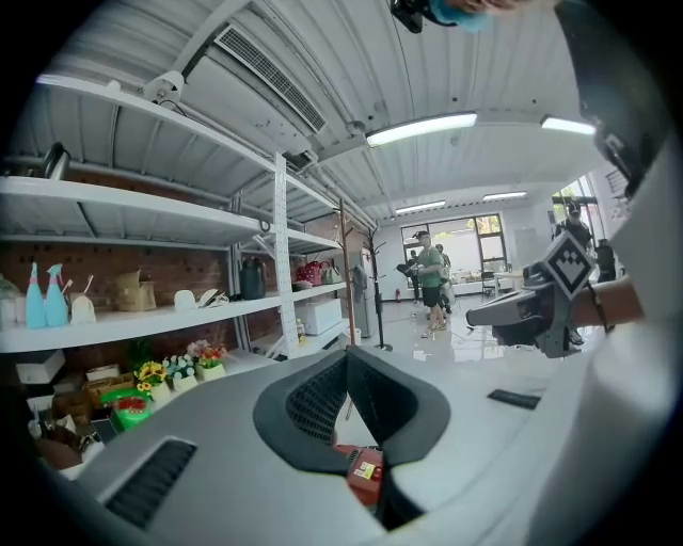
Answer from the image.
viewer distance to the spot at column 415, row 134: 1.29 m
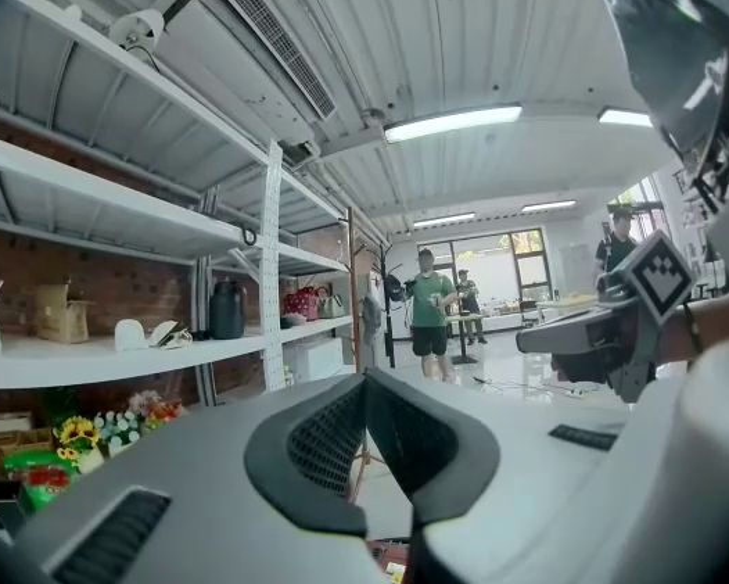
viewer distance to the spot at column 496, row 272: 5.00 m
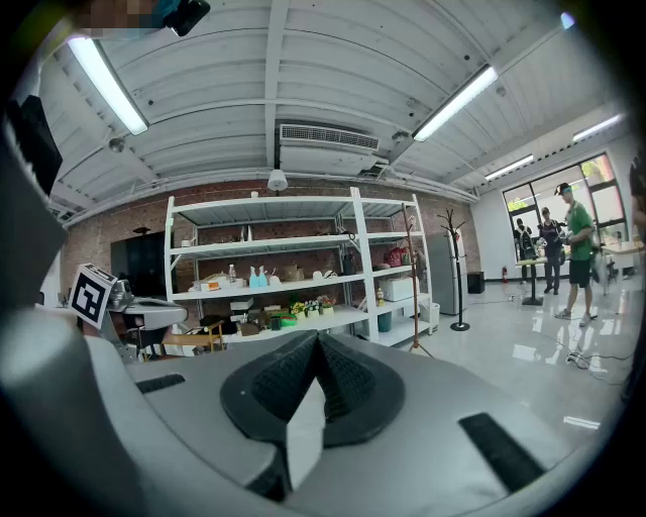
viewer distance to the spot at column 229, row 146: 1.60 m
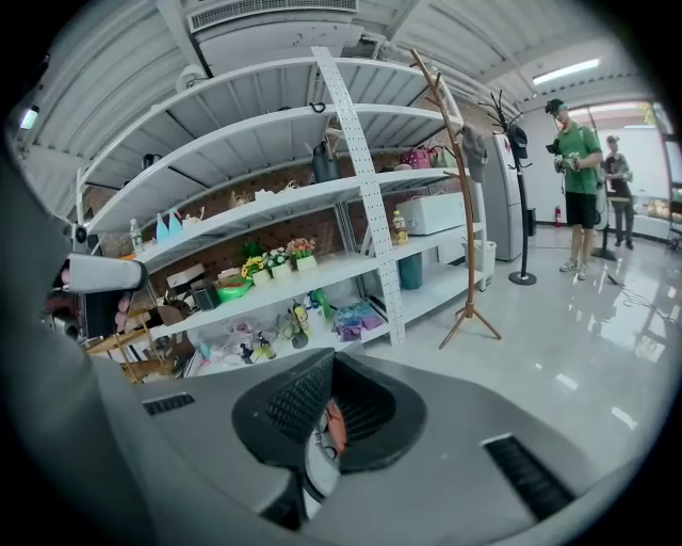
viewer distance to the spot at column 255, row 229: 1.23 m
